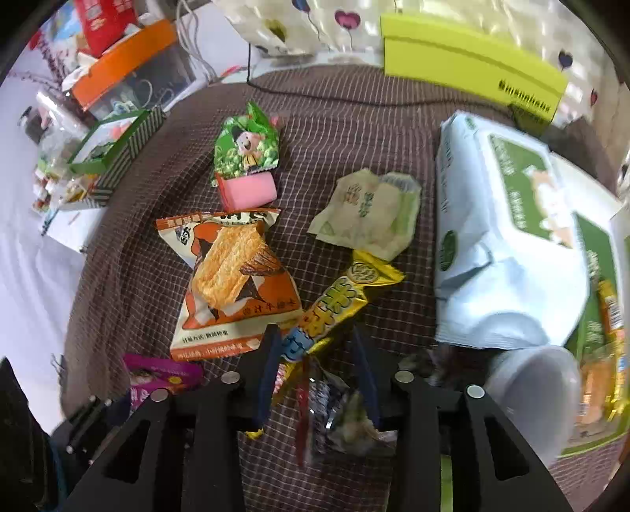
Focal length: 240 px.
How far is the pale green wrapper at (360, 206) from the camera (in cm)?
16.4
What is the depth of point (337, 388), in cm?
11.1
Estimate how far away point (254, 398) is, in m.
0.070
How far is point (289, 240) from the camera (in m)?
0.170
